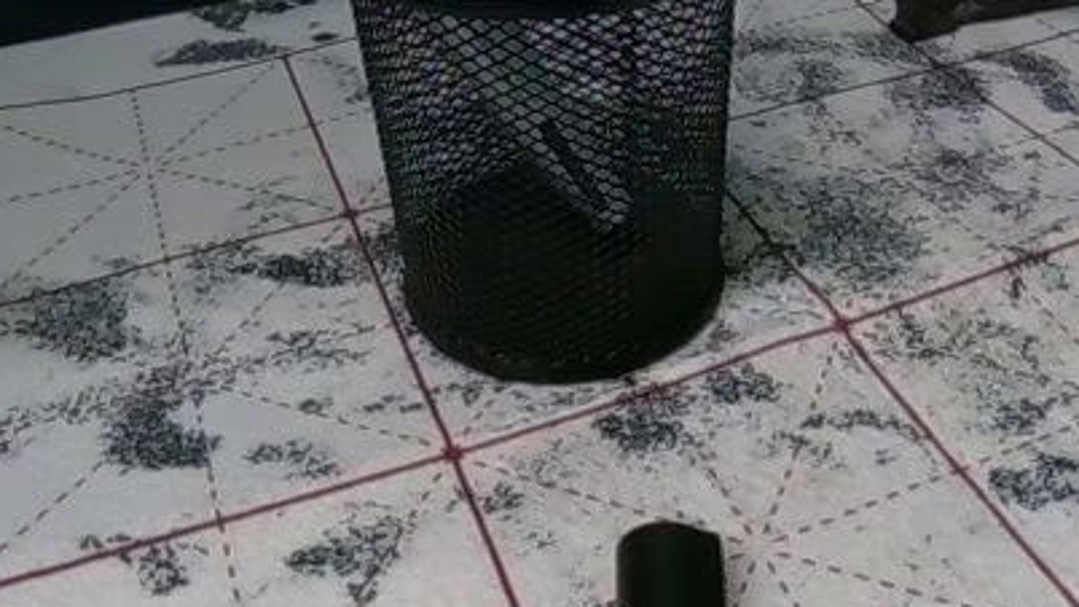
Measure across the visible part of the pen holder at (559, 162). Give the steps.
Real span ~ 7.5 cm
Edges: (374, 104), (726, 104)
Span in pixels = 726 - 374 = 352 px
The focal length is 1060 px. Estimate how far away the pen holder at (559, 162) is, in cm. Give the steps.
Distance from the camera = focal length * real span / span in pixels = 1060 * 7.5 / 352 = 22.6 cm
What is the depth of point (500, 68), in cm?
19.8
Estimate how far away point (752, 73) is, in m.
0.35
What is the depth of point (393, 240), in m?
0.29
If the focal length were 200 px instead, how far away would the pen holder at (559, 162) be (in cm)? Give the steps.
Distance from the camera = focal length * real span / span in pixels = 200 * 7.5 / 352 = 4.3 cm
